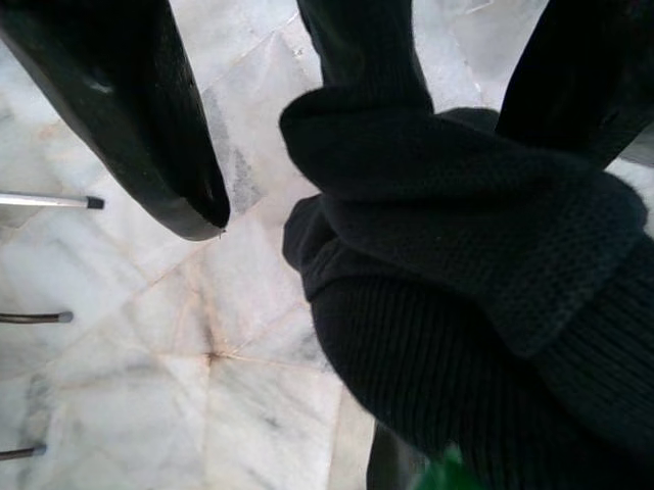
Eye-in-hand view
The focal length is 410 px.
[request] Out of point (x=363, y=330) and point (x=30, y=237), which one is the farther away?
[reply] point (x=30, y=237)
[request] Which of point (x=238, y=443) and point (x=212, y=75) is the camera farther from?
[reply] point (x=238, y=443)
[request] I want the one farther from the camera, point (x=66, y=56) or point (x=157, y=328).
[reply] point (x=157, y=328)
